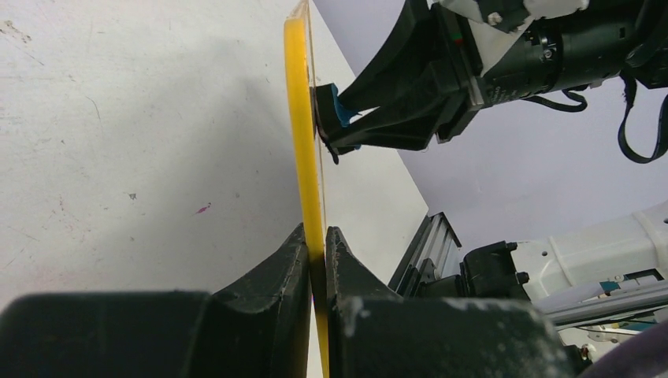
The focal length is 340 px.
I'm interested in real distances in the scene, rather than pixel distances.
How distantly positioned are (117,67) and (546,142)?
69.4 centimetres

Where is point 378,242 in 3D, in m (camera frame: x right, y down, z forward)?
(0.067, 0.070, 0.492)

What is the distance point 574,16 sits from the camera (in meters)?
0.215

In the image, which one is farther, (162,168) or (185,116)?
(185,116)

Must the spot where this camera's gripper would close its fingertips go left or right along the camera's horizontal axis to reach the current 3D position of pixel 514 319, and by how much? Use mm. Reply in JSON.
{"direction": "right", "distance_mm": 23}

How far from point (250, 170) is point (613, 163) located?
0.655m

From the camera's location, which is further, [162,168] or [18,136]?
[162,168]

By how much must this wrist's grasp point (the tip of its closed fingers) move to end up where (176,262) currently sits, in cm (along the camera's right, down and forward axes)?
(-10.5, 3.2, 9.1)

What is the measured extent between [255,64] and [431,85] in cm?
29.5

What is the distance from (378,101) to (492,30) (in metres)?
0.110

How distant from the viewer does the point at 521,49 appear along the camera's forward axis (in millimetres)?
215

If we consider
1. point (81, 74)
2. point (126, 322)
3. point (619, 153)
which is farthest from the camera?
point (619, 153)

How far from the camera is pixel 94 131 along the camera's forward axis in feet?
0.764

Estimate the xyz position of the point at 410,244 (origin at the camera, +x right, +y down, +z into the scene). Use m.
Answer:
(0.135, 0.087, 0.583)

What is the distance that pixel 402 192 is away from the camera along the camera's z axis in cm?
64.8

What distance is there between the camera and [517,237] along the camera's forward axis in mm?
725

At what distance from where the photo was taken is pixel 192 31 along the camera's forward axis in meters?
0.361

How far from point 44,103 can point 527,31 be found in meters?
0.313

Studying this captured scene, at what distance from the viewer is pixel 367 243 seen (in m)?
0.465

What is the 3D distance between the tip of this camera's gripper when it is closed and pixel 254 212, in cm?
18.6

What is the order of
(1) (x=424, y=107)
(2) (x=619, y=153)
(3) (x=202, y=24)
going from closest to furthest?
(1) (x=424, y=107) → (3) (x=202, y=24) → (2) (x=619, y=153)

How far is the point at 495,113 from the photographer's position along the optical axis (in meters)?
0.668

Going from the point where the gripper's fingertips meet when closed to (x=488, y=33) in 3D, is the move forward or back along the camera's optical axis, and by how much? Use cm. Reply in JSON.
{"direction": "forward", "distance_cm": 3.5}

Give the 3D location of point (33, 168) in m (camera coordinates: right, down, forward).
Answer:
(-0.174, -0.015, 0.196)

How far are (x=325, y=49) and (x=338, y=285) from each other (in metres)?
0.642

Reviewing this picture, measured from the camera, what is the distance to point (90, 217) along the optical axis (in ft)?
0.684
